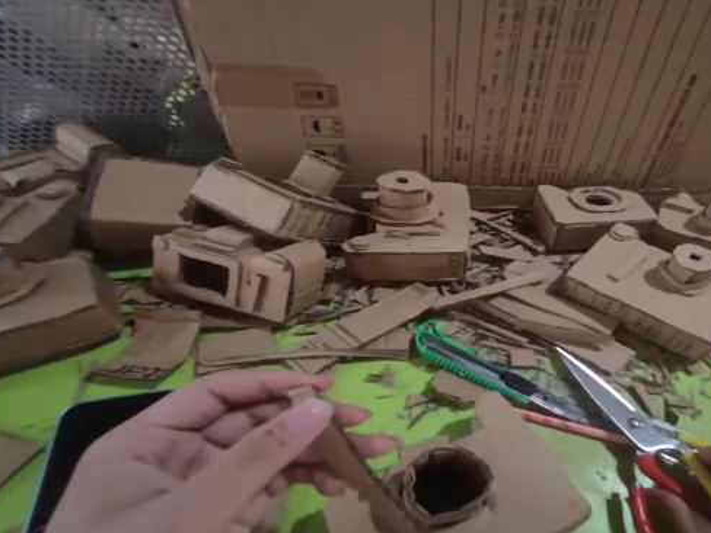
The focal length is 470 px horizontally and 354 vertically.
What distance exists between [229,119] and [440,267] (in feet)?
0.942

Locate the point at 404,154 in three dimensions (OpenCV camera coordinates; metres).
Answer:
(0.055, -0.158, 0.510)

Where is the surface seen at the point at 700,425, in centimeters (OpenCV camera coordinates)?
(27.0, 16.9, 31.6)

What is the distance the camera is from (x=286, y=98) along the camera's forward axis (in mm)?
481

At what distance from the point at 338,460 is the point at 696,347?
0.317m

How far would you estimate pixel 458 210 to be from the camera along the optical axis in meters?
0.468

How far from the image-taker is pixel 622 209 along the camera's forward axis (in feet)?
1.461

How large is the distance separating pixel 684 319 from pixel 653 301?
0.032 metres

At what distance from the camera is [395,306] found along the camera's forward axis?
0.435 metres

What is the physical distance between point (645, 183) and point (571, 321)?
0.861 feet

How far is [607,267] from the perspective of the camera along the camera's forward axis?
391mm

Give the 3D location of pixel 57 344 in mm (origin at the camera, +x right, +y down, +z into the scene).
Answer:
(-214, 79, 424)

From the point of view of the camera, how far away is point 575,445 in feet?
1.071

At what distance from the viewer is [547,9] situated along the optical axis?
1.231ft

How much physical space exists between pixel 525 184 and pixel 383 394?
34.0 centimetres

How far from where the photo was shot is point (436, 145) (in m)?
0.495

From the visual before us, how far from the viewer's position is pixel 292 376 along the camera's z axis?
22.0 centimetres

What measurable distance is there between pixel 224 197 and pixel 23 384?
23.5cm
